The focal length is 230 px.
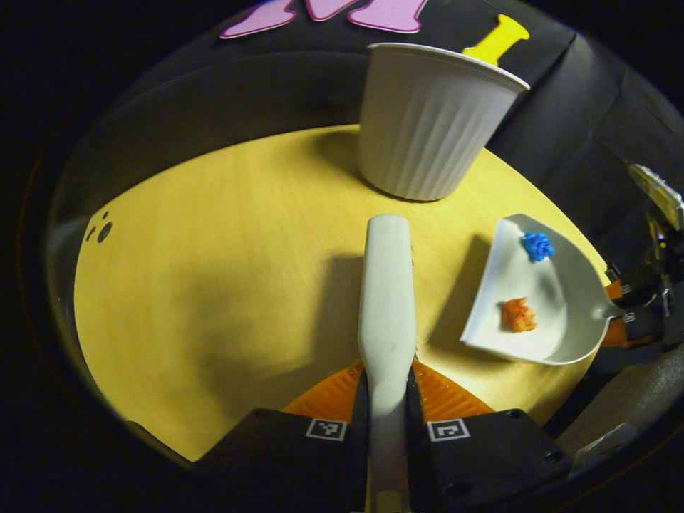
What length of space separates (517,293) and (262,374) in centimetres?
30.5

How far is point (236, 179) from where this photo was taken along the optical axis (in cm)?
32.3

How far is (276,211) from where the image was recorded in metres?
0.287

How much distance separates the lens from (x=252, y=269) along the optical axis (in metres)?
0.239

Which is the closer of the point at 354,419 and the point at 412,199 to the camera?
the point at 354,419

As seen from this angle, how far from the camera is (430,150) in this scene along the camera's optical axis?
0.738 ft

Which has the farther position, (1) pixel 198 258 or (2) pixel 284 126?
(2) pixel 284 126

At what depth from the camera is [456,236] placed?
0.282 meters

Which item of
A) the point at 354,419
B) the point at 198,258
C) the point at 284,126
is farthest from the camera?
the point at 284,126

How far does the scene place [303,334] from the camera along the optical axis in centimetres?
20.5

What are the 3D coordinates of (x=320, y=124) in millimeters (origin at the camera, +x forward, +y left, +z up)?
(413, 60, 319)

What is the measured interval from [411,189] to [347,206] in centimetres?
9.3

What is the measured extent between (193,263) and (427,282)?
281 millimetres

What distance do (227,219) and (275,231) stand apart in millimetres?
78

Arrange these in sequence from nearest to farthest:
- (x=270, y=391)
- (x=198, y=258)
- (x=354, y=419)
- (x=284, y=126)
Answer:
(x=354, y=419)
(x=270, y=391)
(x=198, y=258)
(x=284, y=126)

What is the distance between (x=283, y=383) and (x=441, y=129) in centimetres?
33.2

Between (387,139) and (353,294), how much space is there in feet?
0.688

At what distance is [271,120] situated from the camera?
1.164 feet

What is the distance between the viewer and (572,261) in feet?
0.654

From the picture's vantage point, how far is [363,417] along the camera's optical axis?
0.074m

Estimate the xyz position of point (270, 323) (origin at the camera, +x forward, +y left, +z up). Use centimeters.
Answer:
(21.0, 7.3, -7.3)

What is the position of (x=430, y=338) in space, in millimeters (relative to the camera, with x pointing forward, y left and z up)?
(204, -87, -96)

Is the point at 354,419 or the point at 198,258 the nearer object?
the point at 354,419
